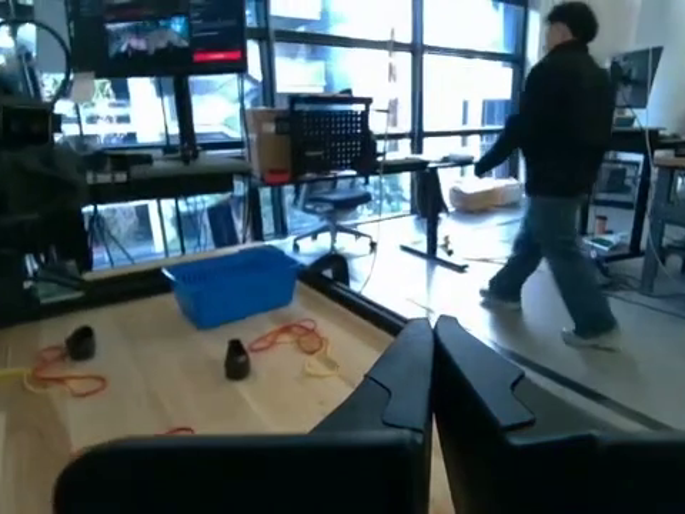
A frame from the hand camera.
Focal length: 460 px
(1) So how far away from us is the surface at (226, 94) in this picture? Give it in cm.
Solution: about 330 centimetres
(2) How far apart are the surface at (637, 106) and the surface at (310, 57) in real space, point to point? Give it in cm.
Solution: about 246 centimetres
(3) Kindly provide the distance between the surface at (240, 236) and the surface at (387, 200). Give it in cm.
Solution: about 138 centimetres
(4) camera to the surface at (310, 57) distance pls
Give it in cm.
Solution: about 378 centimetres
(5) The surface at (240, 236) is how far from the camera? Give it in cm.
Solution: about 338 centimetres
